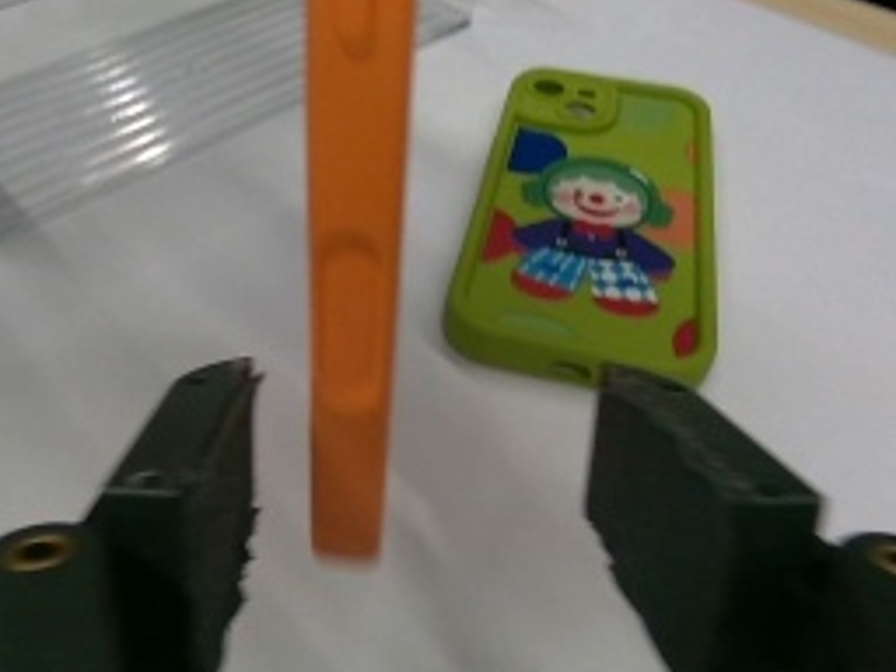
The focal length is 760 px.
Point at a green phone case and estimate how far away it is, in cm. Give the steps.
Location: (582, 278)
Opposite edges: (475, 210), (710, 249)
Span in pixels = sqrt((710 - 475)^2 + (249 - 210)^2) = 238 px
Actual span: about 7.3 cm
Distance = focal length * actual span / span in pixels = 760 * 7.3 / 238 = 23.3 cm
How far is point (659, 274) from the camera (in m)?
0.229
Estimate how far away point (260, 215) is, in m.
0.268
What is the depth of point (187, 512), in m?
0.069
